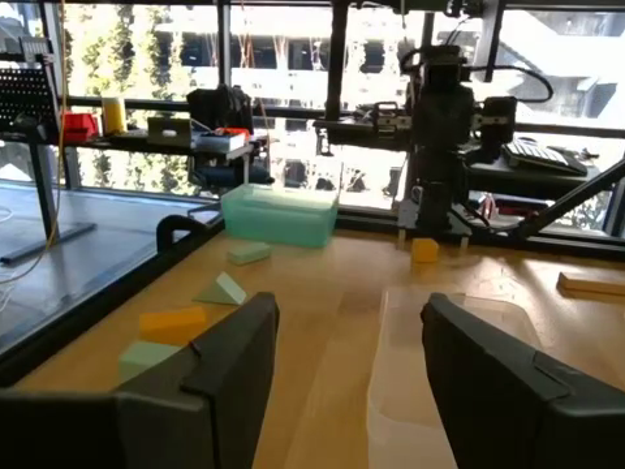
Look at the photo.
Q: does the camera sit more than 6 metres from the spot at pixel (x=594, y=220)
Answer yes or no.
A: no
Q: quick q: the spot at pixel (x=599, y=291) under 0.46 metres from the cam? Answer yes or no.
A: no
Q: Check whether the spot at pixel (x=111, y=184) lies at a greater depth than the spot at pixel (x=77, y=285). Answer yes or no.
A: yes
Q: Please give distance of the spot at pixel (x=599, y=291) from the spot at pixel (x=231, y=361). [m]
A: 0.68
